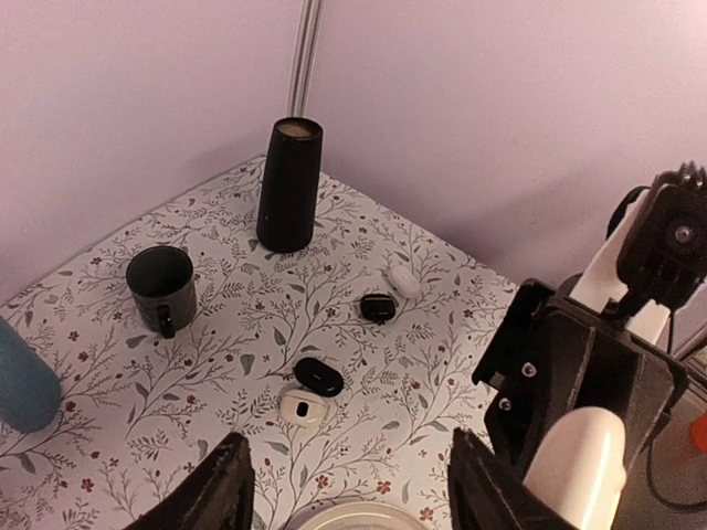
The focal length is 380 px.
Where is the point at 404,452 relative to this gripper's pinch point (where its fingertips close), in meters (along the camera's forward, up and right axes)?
(0.332, -0.187, 0.067)

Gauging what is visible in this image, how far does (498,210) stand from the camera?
0.695 m

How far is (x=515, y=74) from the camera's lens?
0.544 meters

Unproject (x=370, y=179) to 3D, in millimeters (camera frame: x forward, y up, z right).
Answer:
(831, 180, 45)

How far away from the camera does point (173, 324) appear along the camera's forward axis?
0.455 m

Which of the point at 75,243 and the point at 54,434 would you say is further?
the point at 75,243

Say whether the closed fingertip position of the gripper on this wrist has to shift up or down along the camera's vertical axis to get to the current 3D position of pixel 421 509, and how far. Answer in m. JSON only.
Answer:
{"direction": "down", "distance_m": 0.243}

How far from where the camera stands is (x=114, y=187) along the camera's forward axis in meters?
0.529

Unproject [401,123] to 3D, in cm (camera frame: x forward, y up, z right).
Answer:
(71.6, 27.3, 10.2)

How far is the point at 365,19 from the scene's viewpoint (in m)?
0.633

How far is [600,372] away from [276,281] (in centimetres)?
50.0

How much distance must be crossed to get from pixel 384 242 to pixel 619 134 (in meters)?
0.466

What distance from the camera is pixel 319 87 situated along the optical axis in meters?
0.773

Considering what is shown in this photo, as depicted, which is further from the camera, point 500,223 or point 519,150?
point 500,223

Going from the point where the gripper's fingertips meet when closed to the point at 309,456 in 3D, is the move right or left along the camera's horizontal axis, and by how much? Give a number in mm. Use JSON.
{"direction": "left", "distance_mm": 48}

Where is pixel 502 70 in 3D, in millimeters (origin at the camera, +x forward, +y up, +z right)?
(553, 324, 258)

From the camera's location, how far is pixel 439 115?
66.3 centimetres

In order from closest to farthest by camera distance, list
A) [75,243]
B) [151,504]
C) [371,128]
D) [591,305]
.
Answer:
[591,305] → [151,504] → [75,243] → [371,128]

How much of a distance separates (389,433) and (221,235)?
41.8cm

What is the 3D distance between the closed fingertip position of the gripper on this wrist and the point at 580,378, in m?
0.085

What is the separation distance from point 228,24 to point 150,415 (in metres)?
0.613

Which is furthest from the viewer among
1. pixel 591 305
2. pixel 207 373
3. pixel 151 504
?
pixel 207 373

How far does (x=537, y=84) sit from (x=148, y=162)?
672 millimetres

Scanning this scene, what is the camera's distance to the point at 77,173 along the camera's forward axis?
1.493 ft

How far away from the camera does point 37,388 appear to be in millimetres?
306

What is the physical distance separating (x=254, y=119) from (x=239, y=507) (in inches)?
30.51

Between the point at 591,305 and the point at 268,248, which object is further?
the point at 268,248
